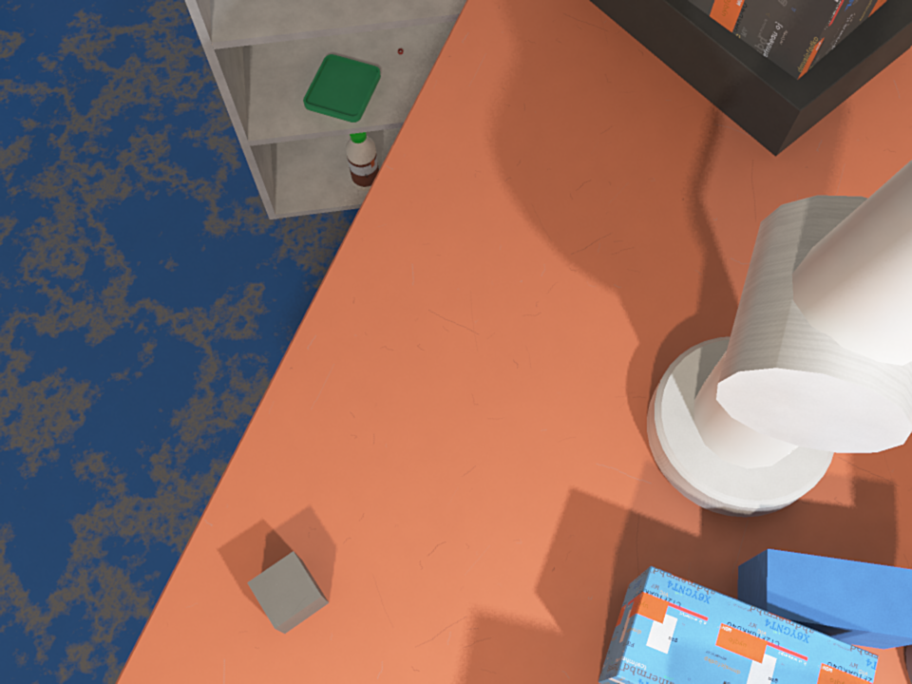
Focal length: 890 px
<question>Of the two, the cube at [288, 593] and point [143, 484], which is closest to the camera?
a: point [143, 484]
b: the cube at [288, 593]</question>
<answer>b: the cube at [288, 593]</answer>
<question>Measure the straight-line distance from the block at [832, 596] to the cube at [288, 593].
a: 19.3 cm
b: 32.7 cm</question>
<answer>b: 32.7 cm</answer>
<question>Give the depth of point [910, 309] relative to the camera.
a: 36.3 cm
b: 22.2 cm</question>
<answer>a: 36.3 cm</answer>
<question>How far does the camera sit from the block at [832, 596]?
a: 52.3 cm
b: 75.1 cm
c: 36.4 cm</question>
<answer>a: 52.3 cm</answer>
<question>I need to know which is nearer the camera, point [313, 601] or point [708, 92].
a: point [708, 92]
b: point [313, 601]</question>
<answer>b: point [313, 601]</answer>
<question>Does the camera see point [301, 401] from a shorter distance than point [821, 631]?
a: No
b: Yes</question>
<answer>a: No</answer>
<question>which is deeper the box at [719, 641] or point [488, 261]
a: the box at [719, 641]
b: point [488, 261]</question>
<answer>b: point [488, 261]</answer>
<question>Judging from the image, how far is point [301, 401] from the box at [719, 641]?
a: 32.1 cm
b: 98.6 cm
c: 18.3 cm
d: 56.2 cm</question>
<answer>a: 32.1 cm</answer>
